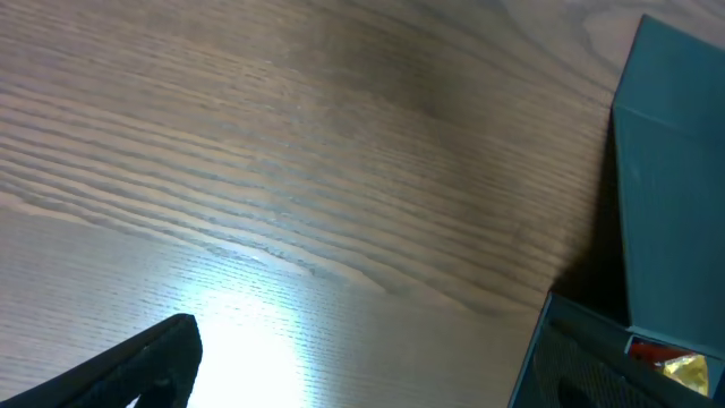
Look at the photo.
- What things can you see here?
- I can see a wooden tabletop, a dark teal open box with something shiny gold and red inside, and two black gripper fingers.
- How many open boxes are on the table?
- There is one open box.
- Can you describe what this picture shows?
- It shows a brown wood-grain surface with a bright glare on it, an open dark teal box at the right holding something red and gold, and black gripper fingers along the bottom edge.
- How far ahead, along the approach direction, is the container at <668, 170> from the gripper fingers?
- About 20.8 cm.
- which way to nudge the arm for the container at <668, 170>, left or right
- Right.
